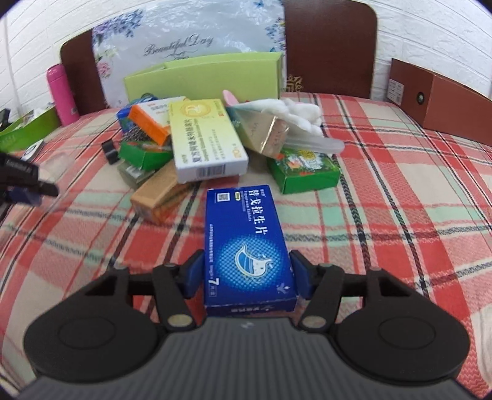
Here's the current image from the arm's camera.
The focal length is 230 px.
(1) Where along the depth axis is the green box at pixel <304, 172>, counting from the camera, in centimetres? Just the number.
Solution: 21.3
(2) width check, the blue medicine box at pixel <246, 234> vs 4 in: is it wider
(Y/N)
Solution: N.
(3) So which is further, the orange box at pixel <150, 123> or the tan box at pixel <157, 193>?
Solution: orange box
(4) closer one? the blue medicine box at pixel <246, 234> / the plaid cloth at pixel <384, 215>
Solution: blue medicine box
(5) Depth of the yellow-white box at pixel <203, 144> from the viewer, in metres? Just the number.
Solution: 0.208
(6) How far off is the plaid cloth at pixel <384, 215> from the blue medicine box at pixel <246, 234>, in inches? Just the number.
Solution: 5.5
